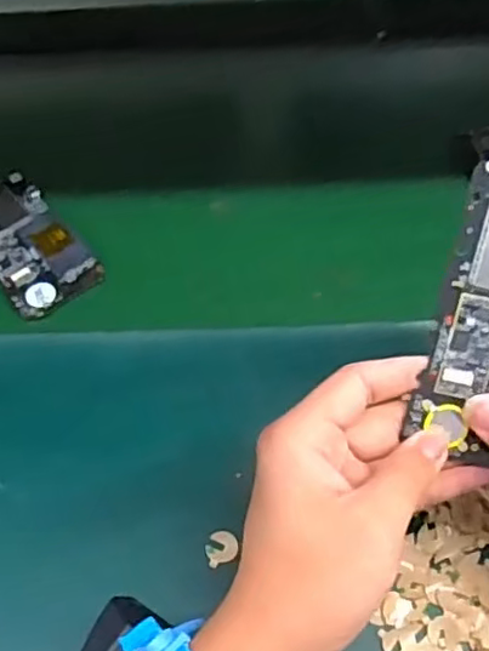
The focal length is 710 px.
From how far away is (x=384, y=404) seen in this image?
0.323 metres

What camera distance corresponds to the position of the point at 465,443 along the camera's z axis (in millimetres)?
323

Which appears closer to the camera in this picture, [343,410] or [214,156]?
[343,410]

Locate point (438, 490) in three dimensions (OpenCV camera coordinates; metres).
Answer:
(0.091, 0.078, 0.327)

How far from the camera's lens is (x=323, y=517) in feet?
0.891

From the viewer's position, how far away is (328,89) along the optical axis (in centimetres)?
76.6

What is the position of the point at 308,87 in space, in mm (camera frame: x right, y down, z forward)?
(63, -226, 766)

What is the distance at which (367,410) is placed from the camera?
320mm

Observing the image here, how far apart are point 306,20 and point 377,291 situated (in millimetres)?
343

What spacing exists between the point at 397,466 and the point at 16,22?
0.651 meters

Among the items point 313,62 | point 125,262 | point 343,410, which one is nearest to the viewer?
point 343,410

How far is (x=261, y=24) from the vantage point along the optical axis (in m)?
0.747

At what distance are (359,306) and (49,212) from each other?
0.764 feet

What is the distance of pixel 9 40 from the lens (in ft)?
2.513

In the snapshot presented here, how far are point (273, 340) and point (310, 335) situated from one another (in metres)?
0.024

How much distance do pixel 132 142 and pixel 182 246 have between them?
28.8 cm

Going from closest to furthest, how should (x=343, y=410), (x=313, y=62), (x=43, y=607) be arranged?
1. (x=343, y=410)
2. (x=43, y=607)
3. (x=313, y=62)

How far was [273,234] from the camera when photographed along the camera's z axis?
543mm

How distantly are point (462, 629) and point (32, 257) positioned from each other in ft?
1.215

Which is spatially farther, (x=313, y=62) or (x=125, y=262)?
(x=313, y=62)

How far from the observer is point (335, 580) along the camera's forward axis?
0.862 ft

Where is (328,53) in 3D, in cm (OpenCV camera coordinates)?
(8.0, -25.3, 75.6)
